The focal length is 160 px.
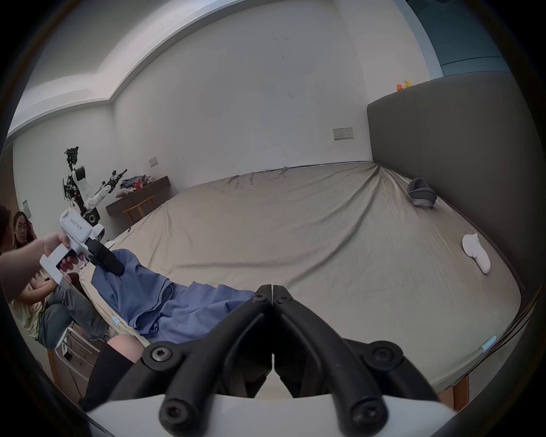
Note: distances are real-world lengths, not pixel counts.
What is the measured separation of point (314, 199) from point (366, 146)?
98.6 centimetres

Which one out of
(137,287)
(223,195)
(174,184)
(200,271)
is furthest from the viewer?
(174,184)

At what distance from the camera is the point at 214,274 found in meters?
0.39

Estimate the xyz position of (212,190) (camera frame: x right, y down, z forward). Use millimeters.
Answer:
(-505, -237, 1268)

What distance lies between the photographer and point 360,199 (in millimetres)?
587

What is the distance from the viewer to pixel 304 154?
1.35m

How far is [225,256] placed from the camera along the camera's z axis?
44.6 cm

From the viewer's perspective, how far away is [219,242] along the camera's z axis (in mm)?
527

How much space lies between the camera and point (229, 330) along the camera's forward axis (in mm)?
60

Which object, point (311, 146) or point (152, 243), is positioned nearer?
point (152, 243)

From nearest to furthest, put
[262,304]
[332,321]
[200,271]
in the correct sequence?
[262,304] → [332,321] → [200,271]

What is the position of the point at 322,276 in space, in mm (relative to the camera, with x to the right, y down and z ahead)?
(106, 123, 319)

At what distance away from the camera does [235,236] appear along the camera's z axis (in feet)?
1.75

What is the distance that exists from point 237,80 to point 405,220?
1.64 meters

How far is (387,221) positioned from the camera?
424mm

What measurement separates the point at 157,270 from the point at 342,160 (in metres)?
1.51

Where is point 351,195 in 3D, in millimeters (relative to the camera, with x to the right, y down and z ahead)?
(337, -102, 637)

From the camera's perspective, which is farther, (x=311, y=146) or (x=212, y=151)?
(x=212, y=151)

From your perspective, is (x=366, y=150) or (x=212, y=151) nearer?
(x=366, y=150)

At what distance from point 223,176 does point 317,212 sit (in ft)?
4.28

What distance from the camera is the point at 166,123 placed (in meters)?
1.39

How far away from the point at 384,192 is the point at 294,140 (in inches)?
37.82

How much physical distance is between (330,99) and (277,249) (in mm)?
1341
